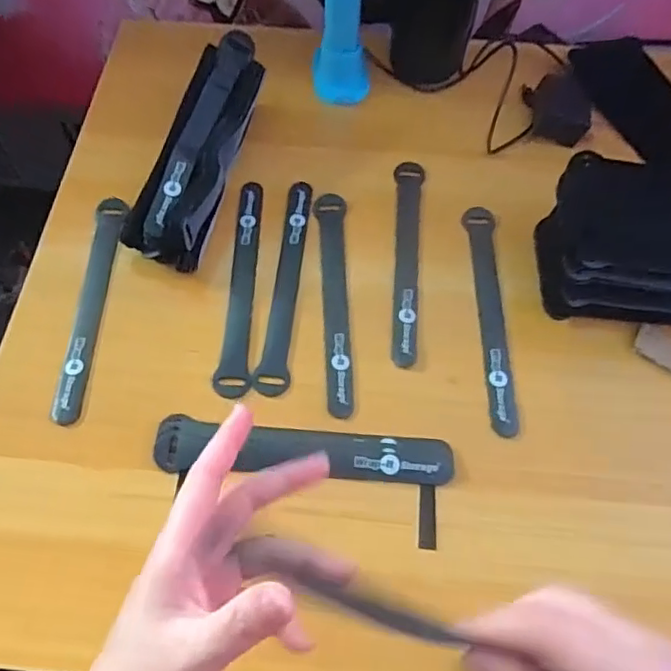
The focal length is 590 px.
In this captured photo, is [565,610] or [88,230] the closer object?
[565,610]

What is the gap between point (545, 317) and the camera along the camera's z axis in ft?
1.52

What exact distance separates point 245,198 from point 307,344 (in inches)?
6.36

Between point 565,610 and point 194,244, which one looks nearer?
point 565,610

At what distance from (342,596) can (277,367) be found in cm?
19.2

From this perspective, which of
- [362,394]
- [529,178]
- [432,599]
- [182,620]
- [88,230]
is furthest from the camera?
[529,178]

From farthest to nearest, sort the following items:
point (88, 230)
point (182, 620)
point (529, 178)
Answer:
point (529, 178)
point (88, 230)
point (182, 620)

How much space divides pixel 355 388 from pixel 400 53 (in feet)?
1.30

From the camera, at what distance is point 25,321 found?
1.450 ft

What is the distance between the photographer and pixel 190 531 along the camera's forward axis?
0.856 feet

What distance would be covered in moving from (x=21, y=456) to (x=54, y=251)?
0.570ft

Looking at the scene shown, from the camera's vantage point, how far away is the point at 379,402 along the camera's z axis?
1.392 ft

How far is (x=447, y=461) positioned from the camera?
400 millimetres

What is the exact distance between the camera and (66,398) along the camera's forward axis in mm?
417

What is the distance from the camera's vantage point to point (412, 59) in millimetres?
618

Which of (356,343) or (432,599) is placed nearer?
(432,599)

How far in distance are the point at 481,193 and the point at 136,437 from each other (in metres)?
0.36

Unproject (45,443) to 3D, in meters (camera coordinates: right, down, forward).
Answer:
(-0.200, 0.075, 0.400)

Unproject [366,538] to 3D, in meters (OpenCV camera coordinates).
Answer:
(0.020, 0.134, 0.387)

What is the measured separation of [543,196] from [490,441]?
244 mm

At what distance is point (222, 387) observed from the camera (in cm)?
42.8

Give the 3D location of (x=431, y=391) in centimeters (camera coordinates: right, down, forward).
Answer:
(7.0, 4.1, 43.2)

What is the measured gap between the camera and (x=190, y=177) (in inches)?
18.89
